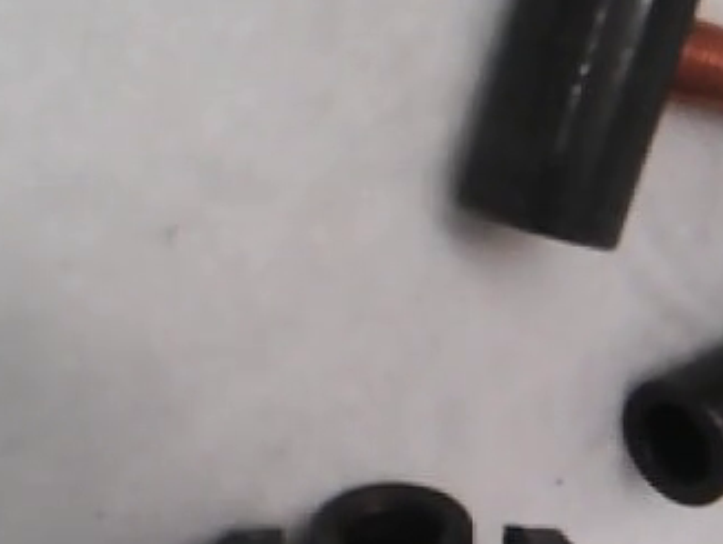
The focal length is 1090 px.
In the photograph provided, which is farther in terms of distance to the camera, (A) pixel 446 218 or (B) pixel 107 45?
(A) pixel 446 218

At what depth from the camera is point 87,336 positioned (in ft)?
0.332

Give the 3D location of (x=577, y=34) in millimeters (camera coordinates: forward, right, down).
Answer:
(110, 22, -24)

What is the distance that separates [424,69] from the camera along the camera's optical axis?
115 millimetres

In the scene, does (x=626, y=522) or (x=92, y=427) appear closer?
(x=92, y=427)

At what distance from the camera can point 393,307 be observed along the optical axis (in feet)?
0.398

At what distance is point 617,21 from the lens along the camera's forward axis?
0.358 feet

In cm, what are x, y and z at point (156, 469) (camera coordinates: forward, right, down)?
(10.9, -2.1, 2.0)

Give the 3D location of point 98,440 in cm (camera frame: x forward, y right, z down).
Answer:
(10.5, -2.5, 1.6)

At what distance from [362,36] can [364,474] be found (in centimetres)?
4.9

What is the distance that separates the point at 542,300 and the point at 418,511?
0.102 feet

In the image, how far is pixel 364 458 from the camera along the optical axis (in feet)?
0.410

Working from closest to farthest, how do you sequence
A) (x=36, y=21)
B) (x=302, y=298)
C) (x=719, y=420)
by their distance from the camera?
1. (x=36, y=21)
2. (x=302, y=298)
3. (x=719, y=420)

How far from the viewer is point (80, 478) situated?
4.12 inches

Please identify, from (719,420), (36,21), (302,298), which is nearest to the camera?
(36,21)

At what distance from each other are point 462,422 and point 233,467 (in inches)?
1.24

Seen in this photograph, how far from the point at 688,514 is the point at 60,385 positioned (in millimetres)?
105

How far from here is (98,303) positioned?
0.101m

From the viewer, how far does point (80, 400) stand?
10.2 cm

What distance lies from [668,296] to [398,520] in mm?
52

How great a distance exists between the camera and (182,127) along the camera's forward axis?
0.101 m

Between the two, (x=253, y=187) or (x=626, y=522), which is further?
(x=626, y=522)
